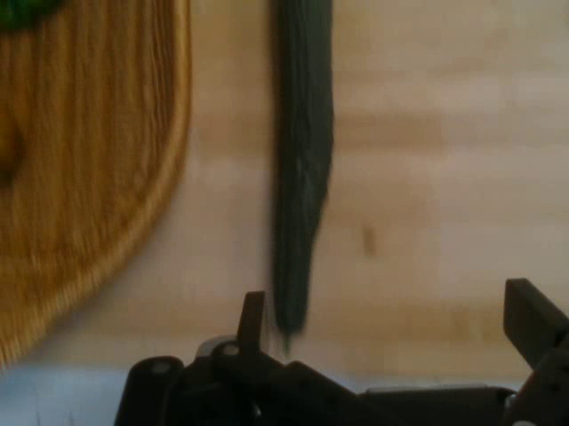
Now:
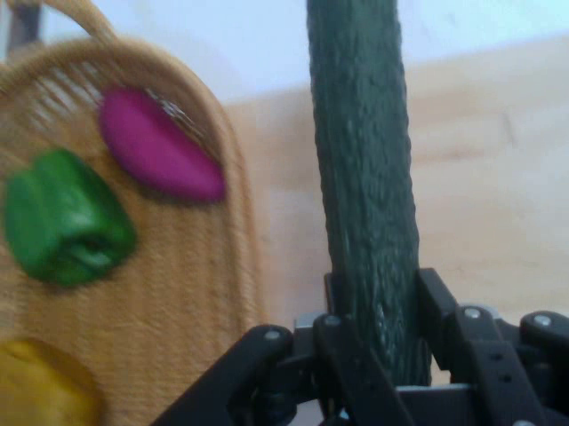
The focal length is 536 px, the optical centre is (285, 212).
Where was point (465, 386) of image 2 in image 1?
on the gripper
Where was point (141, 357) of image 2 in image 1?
[66, 104]
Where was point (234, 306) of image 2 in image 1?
[161, 64]
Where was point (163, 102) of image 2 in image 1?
out of view
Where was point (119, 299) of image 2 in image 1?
[45, 51]
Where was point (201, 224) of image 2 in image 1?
out of view
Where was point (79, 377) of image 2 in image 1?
[3, 110]
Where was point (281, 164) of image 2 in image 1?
out of view
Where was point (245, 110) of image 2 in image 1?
out of view
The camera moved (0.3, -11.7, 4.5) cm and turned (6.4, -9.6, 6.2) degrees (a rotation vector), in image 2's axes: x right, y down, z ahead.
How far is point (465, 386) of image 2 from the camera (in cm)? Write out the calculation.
Match in image 1: it moves with the camera, so can't triangulate
Depth ≈ 11.2 cm
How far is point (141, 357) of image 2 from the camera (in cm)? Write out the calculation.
Match in image 1: (66, 104)
Lens distortion: small
Corrected for the turn = (66, 104) rotated by (-6.4, 9.6, -6.2) degrees = (161, 187)
Shift in y = 187 - 357 = -170 px
Pixels from centre = 187 - 212 = -25 px
Depth = (focal length * move down - pixels from centre * move ahead) / shift = (536 * (-11.7) - (-25) * 4.5) / (-170) = (-6271.2 - (-112.5)) / (-170) = -6158.7 / (-170) = 36.2 cm
